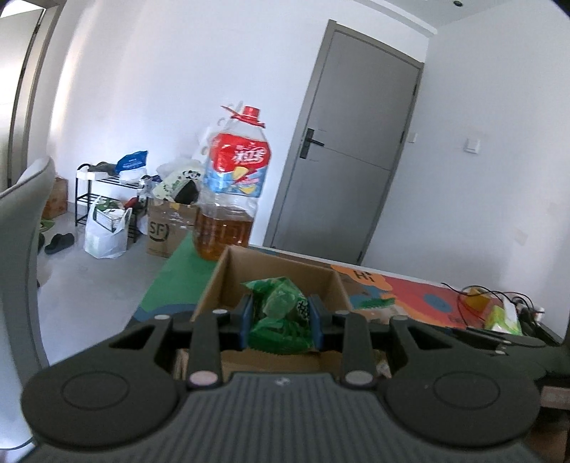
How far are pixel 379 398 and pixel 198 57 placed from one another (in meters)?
2.172

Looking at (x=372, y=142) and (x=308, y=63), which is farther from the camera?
(x=372, y=142)

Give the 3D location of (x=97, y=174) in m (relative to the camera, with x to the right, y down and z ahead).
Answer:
(-1.405, -0.483, 1.618)

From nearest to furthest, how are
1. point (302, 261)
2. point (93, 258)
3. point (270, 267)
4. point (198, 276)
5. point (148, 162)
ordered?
point (270, 267)
point (198, 276)
point (302, 261)
point (93, 258)
point (148, 162)

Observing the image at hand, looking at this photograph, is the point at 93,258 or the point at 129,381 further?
the point at 93,258

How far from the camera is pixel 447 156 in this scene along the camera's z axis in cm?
138.7

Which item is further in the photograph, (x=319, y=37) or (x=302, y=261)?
(x=319, y=37)

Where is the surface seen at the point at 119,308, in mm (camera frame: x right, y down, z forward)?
(-880, 381, 1203)

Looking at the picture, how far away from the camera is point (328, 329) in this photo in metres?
0.105

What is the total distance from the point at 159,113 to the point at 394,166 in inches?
75.99

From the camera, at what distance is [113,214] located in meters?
1.499

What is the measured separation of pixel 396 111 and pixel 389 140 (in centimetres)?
25.8

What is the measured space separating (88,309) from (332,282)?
136.0 centimetres

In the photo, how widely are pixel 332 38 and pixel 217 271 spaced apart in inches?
82.71

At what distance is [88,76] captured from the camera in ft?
4.894

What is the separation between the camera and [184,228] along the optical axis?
1.719 metres

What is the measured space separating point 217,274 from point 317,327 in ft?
0.663

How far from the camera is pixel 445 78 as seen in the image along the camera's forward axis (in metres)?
1.404

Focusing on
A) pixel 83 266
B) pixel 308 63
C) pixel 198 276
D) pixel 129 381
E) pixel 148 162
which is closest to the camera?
pixel 129 381

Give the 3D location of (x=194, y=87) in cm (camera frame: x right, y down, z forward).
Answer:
(-65.0, -112.1, 167.1)

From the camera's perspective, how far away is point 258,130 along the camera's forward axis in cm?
45.8

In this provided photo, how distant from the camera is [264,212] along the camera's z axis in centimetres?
208.5

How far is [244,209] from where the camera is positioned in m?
0.494
